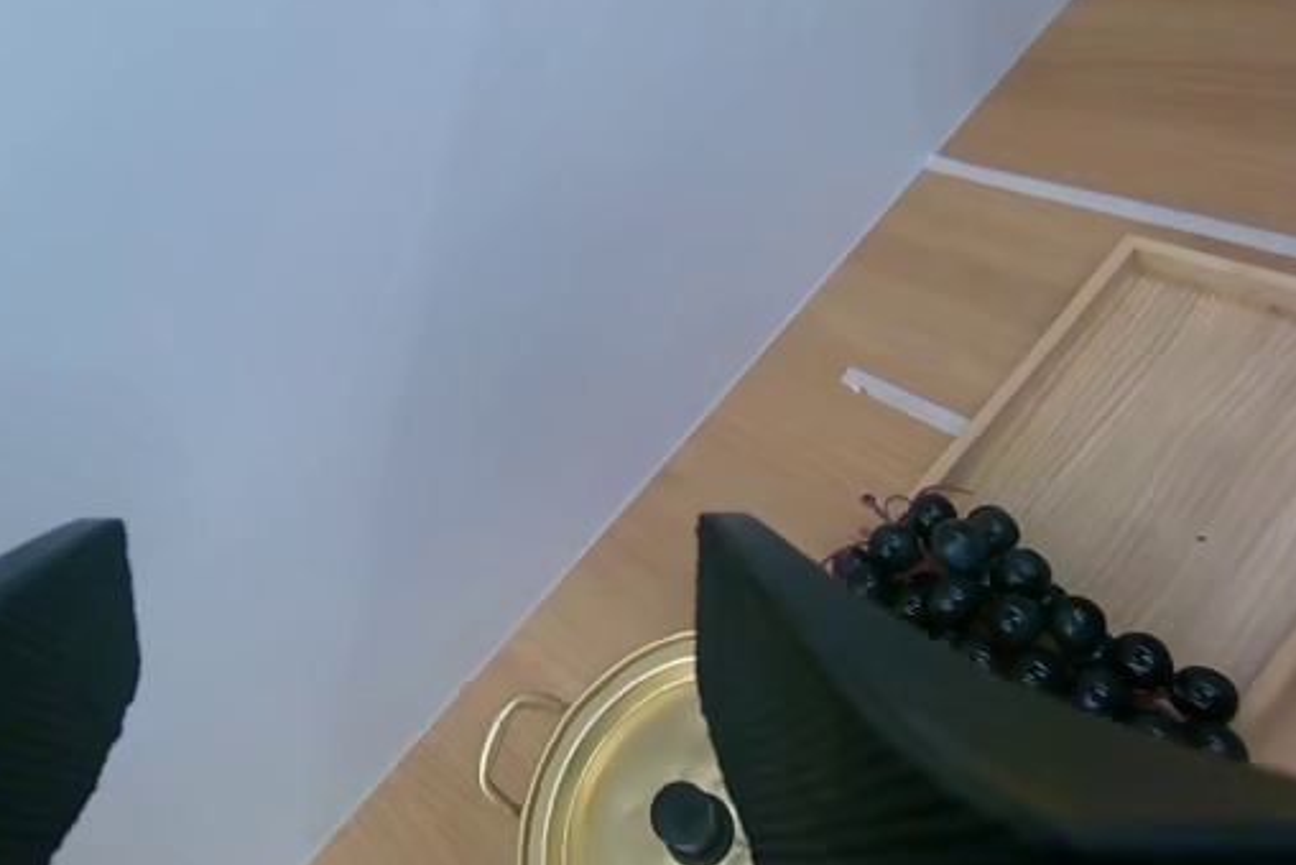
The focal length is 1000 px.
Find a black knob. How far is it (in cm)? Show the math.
Location: (690, 817)
Edges: (660, 791), (723, 854)
Size in pixels = sqrt((723 - 660)^2 + (854 - 791)^2) = 89 px
Real size ≈ 3.1 cm
Depth = focal length * real size / size in pixels = 1000 * 3.1 / 89 = 34.8 cm
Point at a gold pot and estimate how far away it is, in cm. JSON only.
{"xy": [593, 861], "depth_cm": 36.0}
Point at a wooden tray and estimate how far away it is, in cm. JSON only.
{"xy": [1149, 440], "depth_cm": 41.4}
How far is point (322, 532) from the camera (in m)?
0.46
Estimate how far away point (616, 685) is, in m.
0.40
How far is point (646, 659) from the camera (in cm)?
40.1
